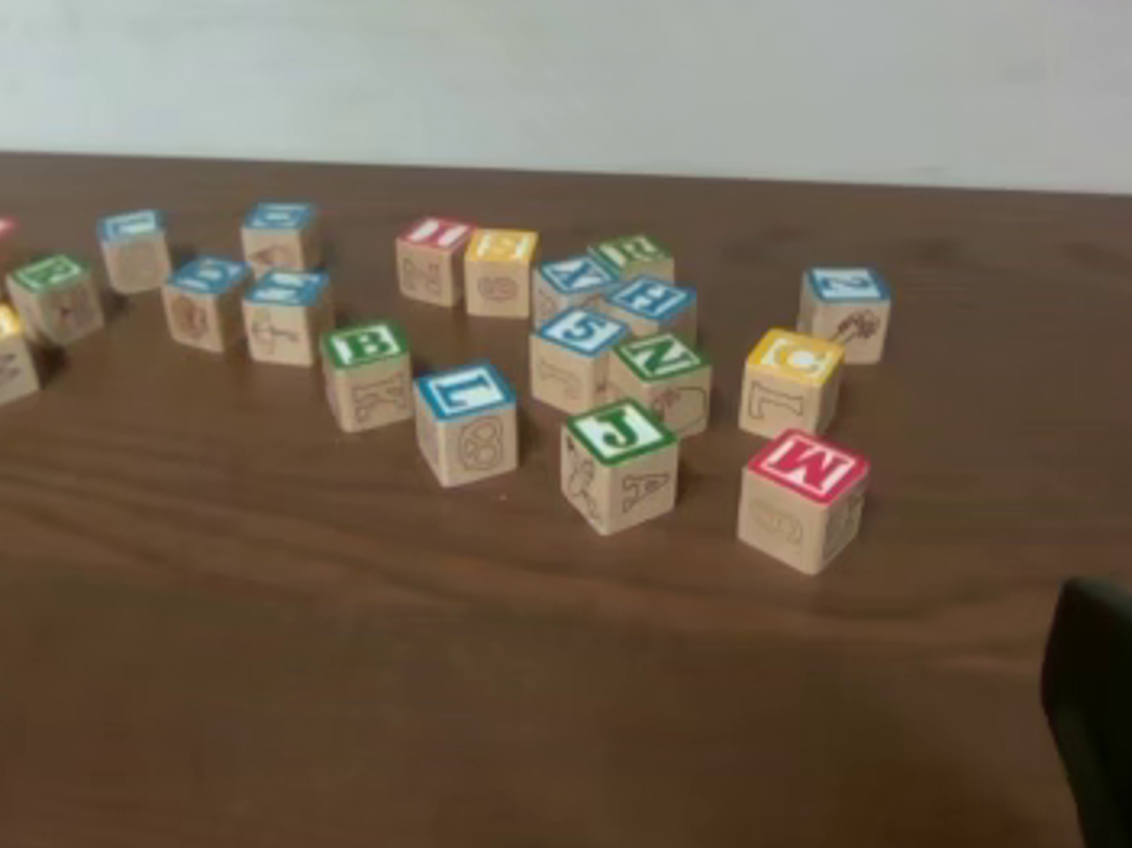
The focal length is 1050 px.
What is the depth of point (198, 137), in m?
0.67
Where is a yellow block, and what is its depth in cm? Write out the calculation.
Pixel: (794, 356)
Opposite edges: (758, 348), (836, 367)
Span in pixels = √((836 - 758)² + (367 - 348)²) = 80 px
Physical span ≈ 2.9 cm
Depth = focal length × physical span / span in pixels = 1050 × 2.9 / 80 = 38.1 cm
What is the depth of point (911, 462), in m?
0.39
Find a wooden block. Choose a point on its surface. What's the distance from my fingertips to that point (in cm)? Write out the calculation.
Where the fingertips would meet: pixel (477, 704), depth ≈ 9.5 cm
Wooden block: pixel (801, 482), depth ≈ 33.2 cm
Forward = object depth - fingertip depth = 33.2 - 9.5 = 23.7 cm
Right of the fingertips ≈ 10.2 cm
Down from the fingertips ≈ 1.6 cm
Distance = √(forward² + right² + down²) = √(23.7² + 10.2² + 1.6²) = 25.9 cm
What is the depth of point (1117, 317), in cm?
46.4
